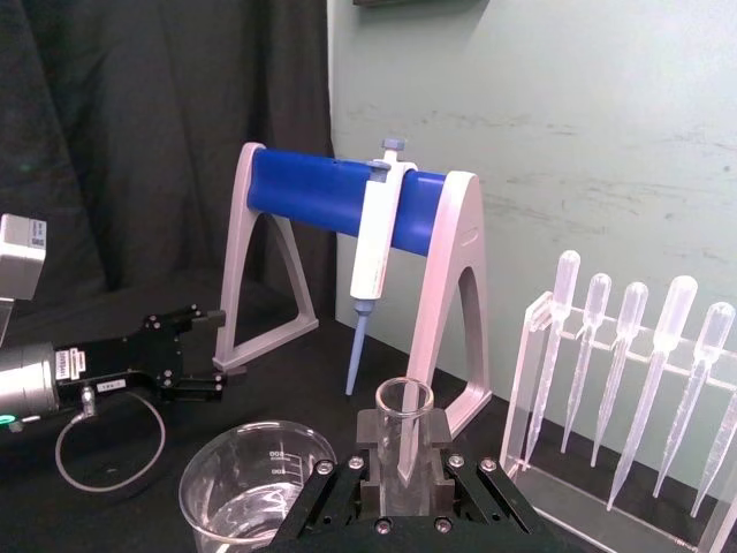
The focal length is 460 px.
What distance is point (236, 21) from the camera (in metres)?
0.790

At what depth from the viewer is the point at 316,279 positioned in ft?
3.609

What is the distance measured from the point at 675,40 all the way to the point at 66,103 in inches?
33.07

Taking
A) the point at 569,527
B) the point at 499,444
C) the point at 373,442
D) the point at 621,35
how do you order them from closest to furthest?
the point at 373,442 < the point at 569,527 < the point at 499,444 < the point at 621,35

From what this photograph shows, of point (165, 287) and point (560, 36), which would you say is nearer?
point (560, 36)

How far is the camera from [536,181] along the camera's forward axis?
28.86 inches

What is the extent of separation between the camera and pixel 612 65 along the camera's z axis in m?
0.614

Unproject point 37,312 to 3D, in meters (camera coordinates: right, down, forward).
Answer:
(-0.529, 0.056, 0.720)

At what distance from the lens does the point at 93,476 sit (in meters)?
0.420

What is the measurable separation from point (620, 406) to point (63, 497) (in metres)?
0.784

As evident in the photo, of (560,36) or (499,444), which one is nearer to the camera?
(499,444)

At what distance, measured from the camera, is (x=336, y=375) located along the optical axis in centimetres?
58.3

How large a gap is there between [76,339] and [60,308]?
11.8 centimetres

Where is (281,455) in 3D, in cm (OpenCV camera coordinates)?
(-6.2, 12.9, 32.6)

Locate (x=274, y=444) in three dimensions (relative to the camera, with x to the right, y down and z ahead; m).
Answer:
(-0.066, 0.119, 0.323)

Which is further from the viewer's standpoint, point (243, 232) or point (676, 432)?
point (243, 232)

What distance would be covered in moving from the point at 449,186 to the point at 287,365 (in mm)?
345

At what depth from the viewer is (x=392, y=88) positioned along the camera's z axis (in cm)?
85.8

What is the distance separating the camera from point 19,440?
1.508ft

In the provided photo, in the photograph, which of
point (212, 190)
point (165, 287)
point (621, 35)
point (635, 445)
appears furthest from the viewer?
point (212, 190)

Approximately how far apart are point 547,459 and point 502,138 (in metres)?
0.510

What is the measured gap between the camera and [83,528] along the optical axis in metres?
0.373

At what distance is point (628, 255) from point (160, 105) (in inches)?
30.97
